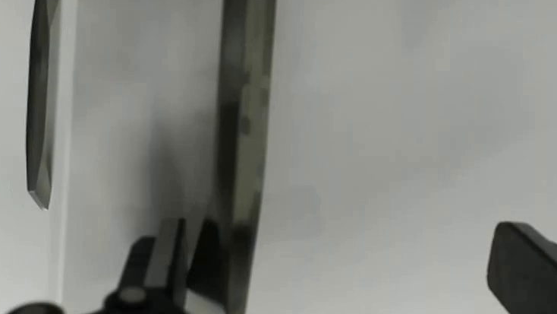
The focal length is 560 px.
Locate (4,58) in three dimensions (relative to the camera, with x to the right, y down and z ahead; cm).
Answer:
(-21.5, -7.7, 42.4)

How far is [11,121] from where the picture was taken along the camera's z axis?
0.425 meters

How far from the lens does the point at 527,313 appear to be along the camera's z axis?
0.486 feet

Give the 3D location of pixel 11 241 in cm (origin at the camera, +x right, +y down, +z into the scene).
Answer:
(-21.4, 6.7, 42.7)

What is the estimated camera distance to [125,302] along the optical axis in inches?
4.32

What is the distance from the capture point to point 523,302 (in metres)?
0.150

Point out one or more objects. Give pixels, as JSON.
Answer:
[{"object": "overhead cabinet door", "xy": [467, 90]}]

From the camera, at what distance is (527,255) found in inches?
5.83

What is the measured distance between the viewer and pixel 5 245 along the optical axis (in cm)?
42.7

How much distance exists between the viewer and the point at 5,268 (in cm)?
42.8

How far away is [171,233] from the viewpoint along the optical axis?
0.143m
